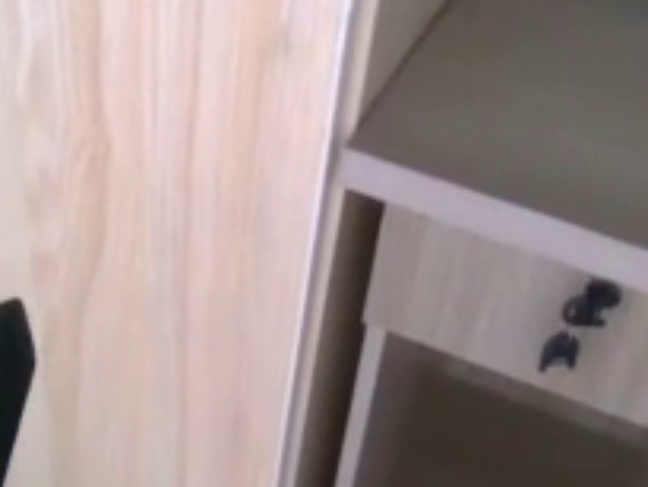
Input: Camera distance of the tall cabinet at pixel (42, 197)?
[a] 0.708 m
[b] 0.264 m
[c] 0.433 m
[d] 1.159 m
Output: a
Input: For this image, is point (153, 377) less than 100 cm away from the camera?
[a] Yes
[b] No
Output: a
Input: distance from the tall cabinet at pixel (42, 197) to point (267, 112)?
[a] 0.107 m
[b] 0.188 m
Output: b
